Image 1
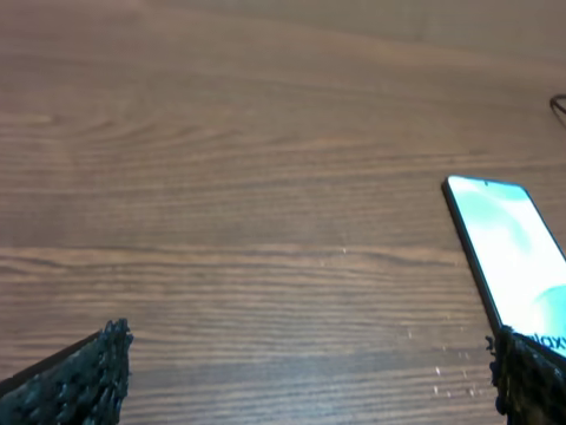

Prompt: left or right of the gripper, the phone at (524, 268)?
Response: Right.

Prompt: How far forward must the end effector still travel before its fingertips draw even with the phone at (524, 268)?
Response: Roughly 5.8 inches ahead of the tips.

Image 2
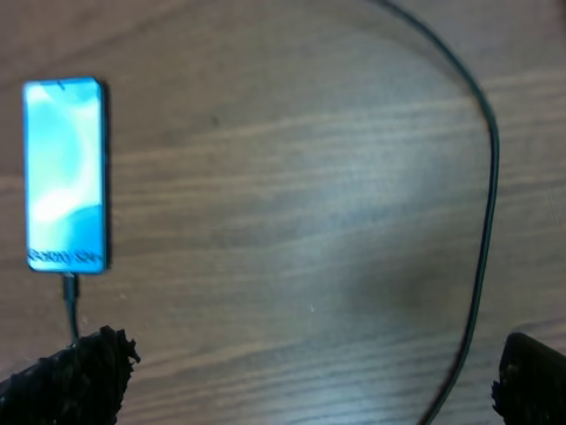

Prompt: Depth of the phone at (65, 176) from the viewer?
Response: Around 12.3 inches.

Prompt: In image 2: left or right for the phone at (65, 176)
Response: Pretty sure it's left.

